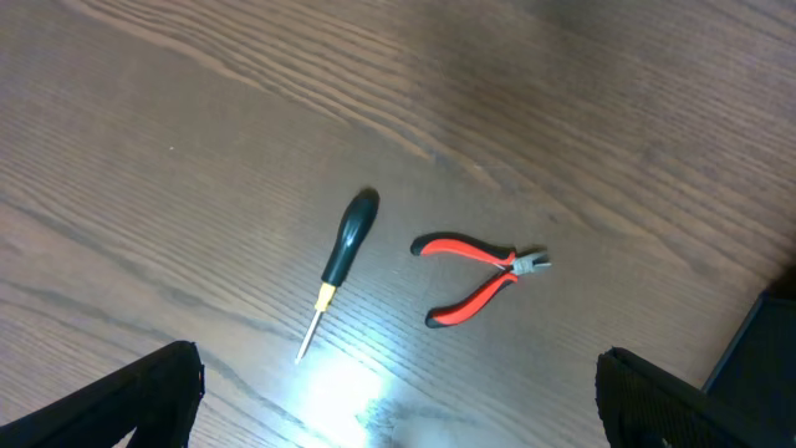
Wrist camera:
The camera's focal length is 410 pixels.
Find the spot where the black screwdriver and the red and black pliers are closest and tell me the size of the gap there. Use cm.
3.6

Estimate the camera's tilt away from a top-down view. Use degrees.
6

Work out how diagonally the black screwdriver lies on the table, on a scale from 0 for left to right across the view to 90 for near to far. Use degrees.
63

